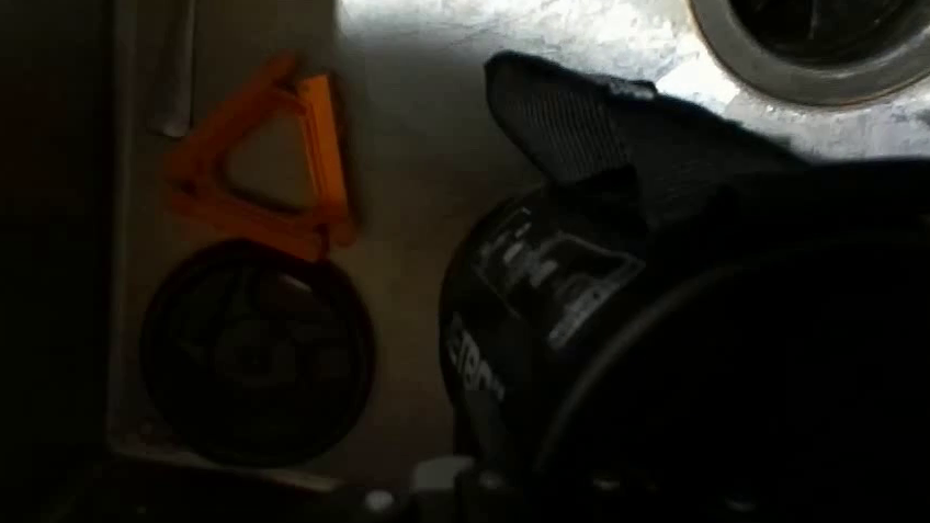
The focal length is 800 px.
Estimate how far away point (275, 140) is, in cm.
33.6
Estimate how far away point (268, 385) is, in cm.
36.9
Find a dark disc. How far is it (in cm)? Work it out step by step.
Position in the image: (256, 360)
Opposite edges: (141, 328), (372, 385)
Apparent size = √((372 − 141)² + (385 − 328)²) = 238 px
Actual size ≈ 10.8 cm
Distance from the camera = focal length × actual size ÷ apparent size = 800 × 10.8 ÷ 238 = 36.3 cm
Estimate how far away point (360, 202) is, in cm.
34.4
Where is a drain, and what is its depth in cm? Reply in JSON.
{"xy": [824, 70], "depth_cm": 30.8}
